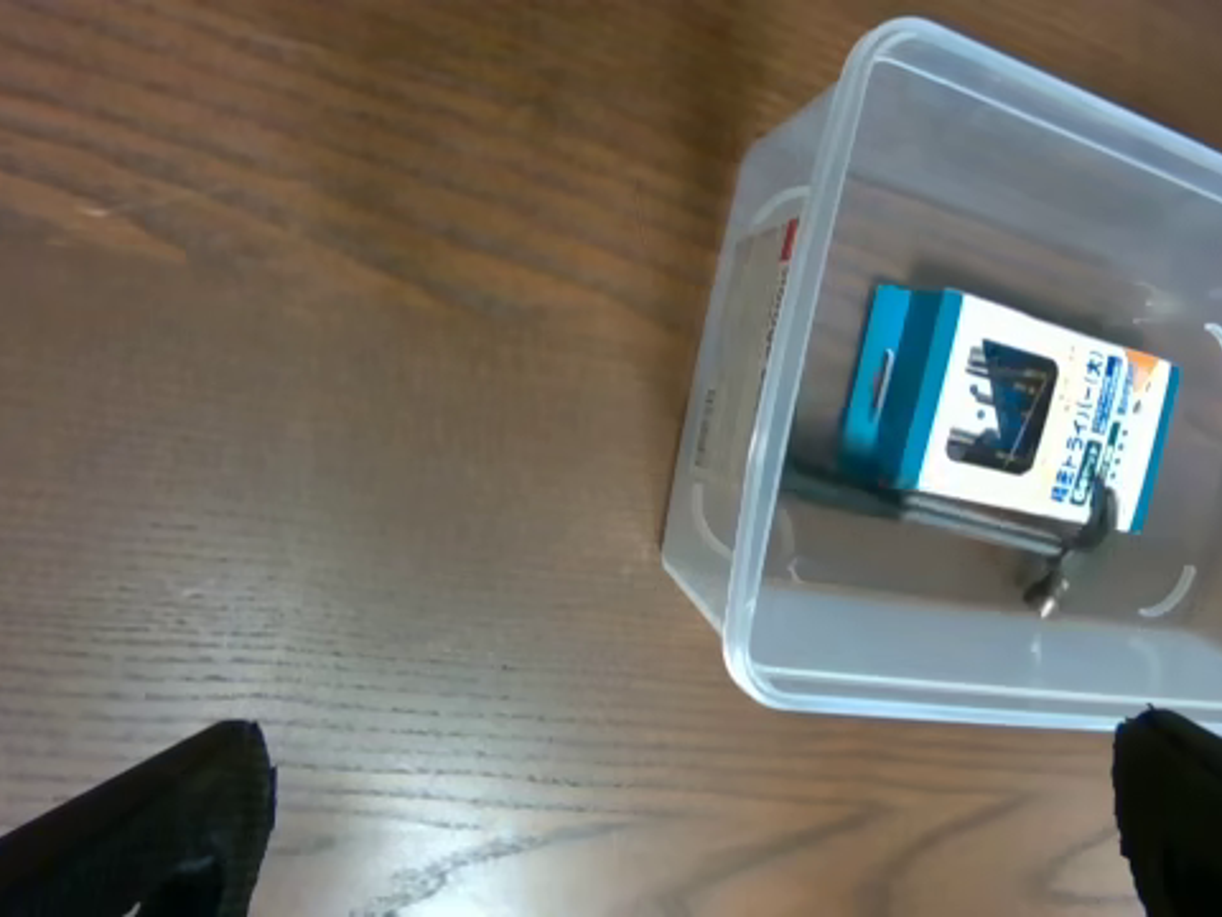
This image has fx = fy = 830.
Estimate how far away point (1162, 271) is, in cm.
37.3
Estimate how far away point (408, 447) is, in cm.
27.1
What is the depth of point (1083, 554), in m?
0.38
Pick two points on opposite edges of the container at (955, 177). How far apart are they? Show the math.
Real span ~ 18.5 cm
Opposite edges: (1023, 723), (1158, 127)
Span in the image = sqrt((1158 - 1023)**2 + (723 - 127)**2) = 611 px
